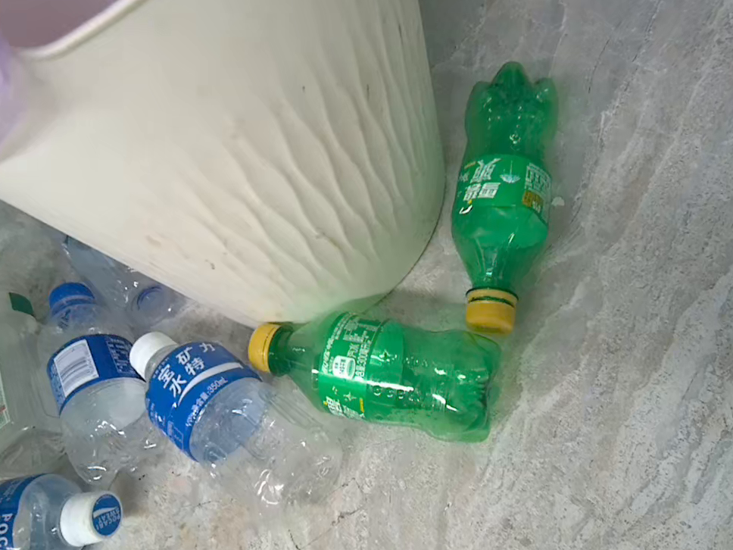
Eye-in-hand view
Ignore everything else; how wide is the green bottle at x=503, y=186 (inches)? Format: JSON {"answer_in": 2.1}
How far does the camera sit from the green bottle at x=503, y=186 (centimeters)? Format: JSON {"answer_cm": 30.3}
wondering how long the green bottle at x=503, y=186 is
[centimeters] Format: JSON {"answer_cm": 16.3}
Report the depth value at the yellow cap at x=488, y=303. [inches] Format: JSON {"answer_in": 12.0}
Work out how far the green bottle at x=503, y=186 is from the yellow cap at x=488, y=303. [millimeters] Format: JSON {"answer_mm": 65}
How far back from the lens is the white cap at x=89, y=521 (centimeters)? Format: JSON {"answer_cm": 32.0}
